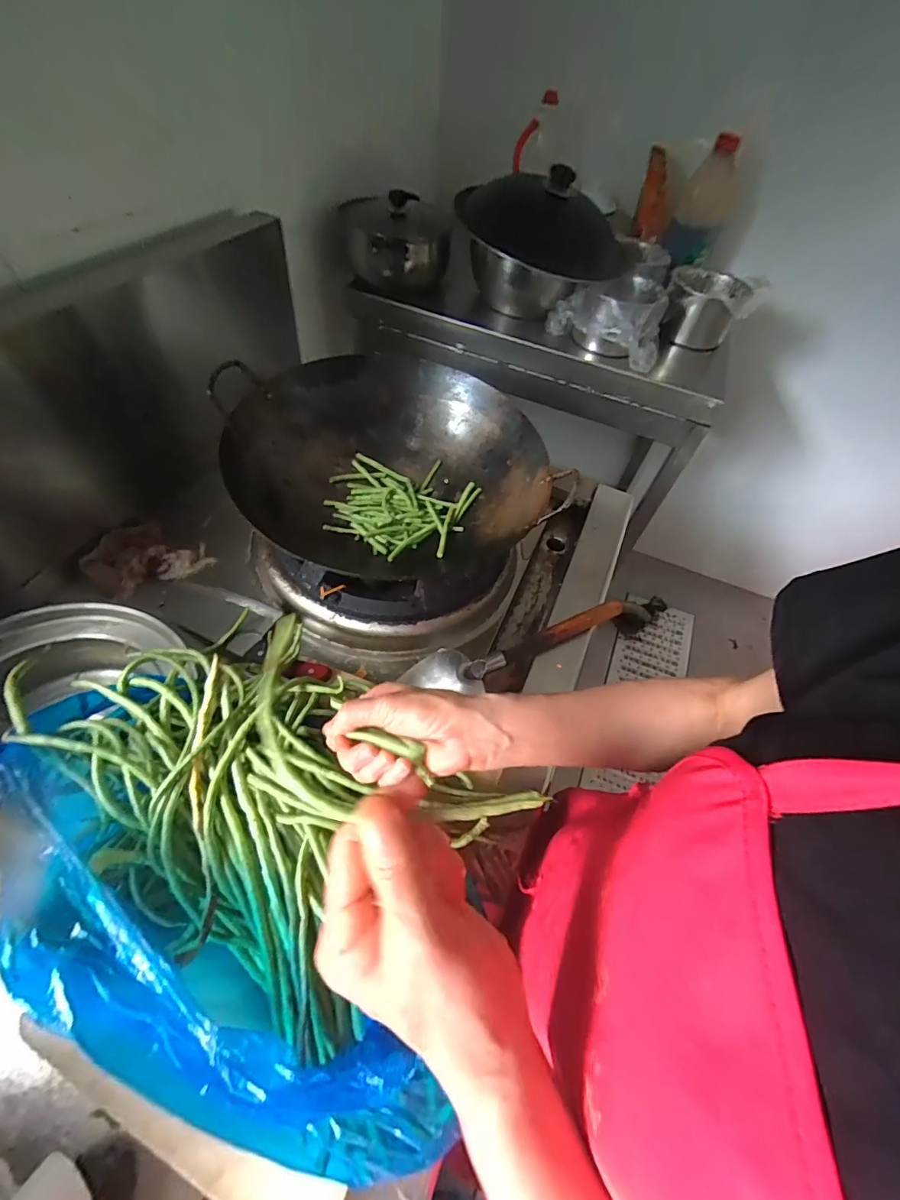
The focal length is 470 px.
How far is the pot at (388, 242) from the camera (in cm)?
96.0
